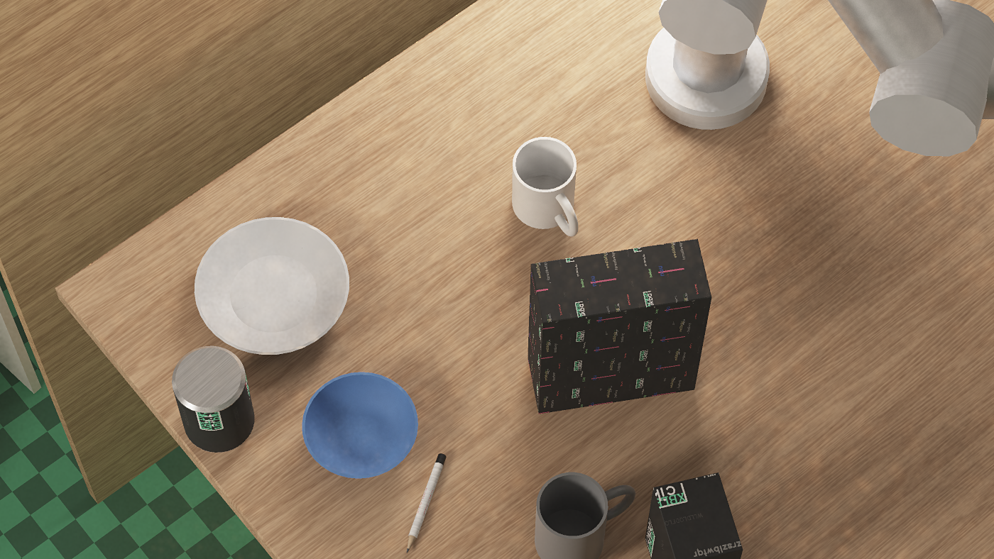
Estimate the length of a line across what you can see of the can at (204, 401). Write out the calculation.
Actual size ≈ 7.2 cm
Endpoints: (179, 409), (249, 389)
Size in the image = √((249 - 179)² + (409 - 389)²) = 73 px
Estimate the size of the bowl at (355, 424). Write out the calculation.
Actual size ≈ 11.9 cm
Endpoints: (302, 429), (417, 420)
Size in the image = √((417 - 302)² + (429 - 420)²) = 115 px
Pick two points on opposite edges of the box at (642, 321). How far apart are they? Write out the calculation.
Actual size ≈ 19.0 cm
Endpoints: (528, 339), (709, 312)
Size in the image = √((709 - 528)² + (339 - 312)²) = 183 px
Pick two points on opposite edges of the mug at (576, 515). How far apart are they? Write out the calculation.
Actual size ≈ 8.3 cm
Endpoints: (536, 515), (618, 515)
Size in the image = 618 - 536 = 82 px
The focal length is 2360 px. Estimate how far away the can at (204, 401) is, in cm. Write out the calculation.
Distance = focal length × actual size / size in the image = 2360 × 7.2 / 73 = 232.8 cm
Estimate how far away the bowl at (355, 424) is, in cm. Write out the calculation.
Distance = focal length × actual size / size in the image = 2360 × 11.9 / 115 = 244.2 cm
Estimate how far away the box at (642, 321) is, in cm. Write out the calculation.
Distance = focal length × actual size / size in the image = 2360 × 19.0 / 183 = 245.0 cm
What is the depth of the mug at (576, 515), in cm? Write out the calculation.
Distance = focal length × actual size / size in the image = 2360 × 8.3 / 82 = 238.9 cm
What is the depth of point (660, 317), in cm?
230.8
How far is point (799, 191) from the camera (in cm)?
259.0
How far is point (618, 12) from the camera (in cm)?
269.7
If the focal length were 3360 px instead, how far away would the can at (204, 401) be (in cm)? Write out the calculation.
Distance = focal length × actual size / size in the image = 3360 × 7.2 / 73 = 331.4 cm
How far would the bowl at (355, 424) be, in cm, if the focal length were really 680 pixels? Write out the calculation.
Distance = focal length × actual size / size in the image = 680 × 11.9 / 115 = 70.4 cm
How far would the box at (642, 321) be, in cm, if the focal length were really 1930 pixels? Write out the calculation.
Distance = focal length × actual size / size in the image = 1930 × 19.0 / 183 = 200.4 cm
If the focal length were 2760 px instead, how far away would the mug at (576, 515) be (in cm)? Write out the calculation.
Distance = focal length × actual size / size in the image = 2760 × 8.3 / 82 = 279.4 cm
